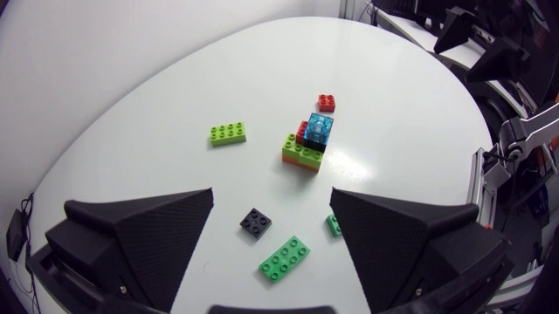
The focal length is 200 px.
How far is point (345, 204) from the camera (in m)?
0.093
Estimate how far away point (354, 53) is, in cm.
54.6
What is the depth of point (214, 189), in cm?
30.5
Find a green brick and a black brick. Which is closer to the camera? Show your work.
Green brick: at (284, 258), depth ≈ 22.0 cm
Black brick: at (255, 221), depth ≈ 25.2 cm
Depths: 22.0 < 25.2
Answer: green brick
